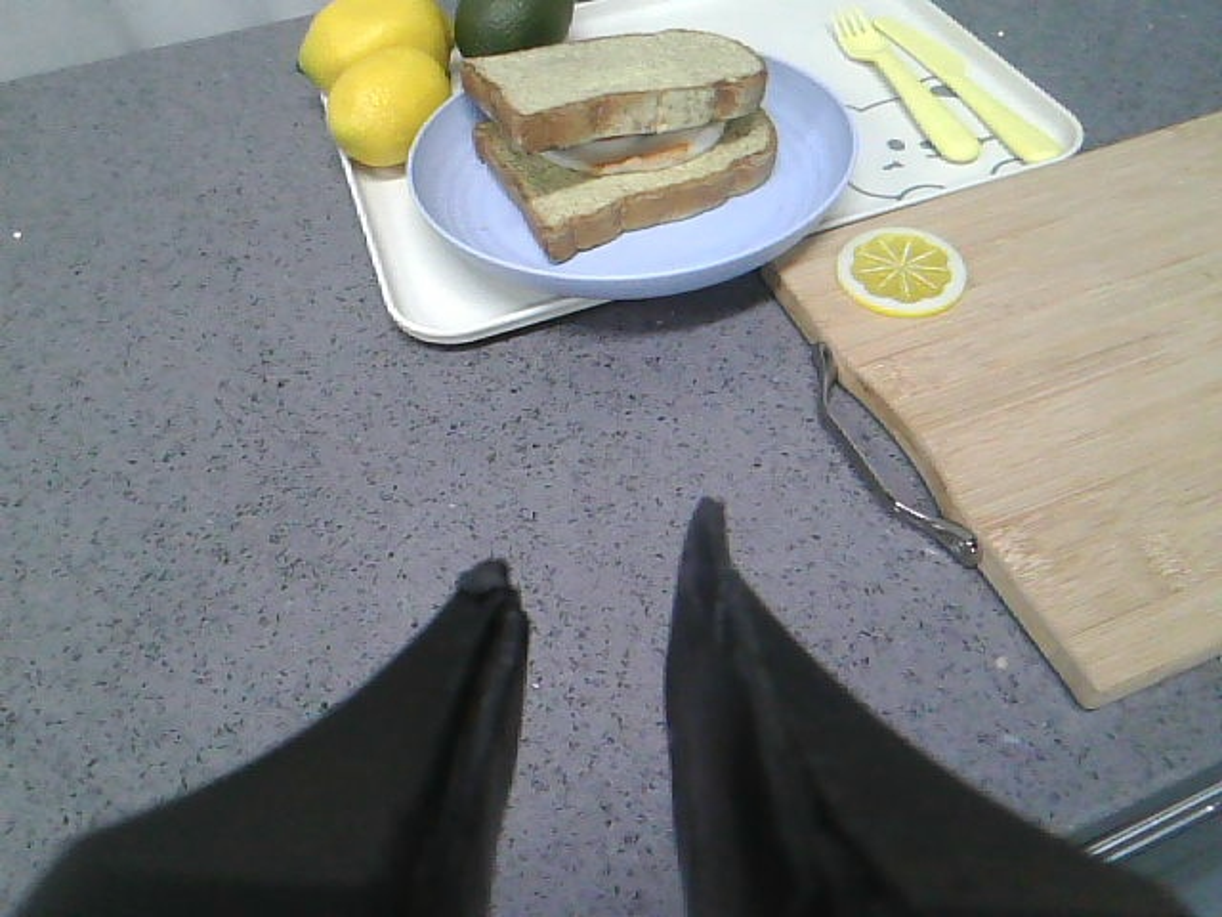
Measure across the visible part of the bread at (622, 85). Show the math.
Real size ≈ 14.1 cm
Edge pixels: (481, 108), (764, 63)
Size in pixels = √((764 − 481)² + (108 − 63)²) = 287 px
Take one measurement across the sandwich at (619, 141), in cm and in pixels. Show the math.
Real size ≈ 14.8 cm
Edge pixels: (487, 164), (767, 117)
Size in pixels = √((767 − 487)² + (164 − 117)²) = 284 px
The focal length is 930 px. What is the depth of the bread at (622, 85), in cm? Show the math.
Distance = focal length × real size / size in pixels = 930 × 14.1 / 287 = 45.7 cm
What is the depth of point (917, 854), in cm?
6.2
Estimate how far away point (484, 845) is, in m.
0.094
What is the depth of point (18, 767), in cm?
32.1
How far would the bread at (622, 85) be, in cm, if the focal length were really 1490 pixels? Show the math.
Distance = focal length × real size / size in pixels = 1490 × 14.1 / 287 = 73.2 cm
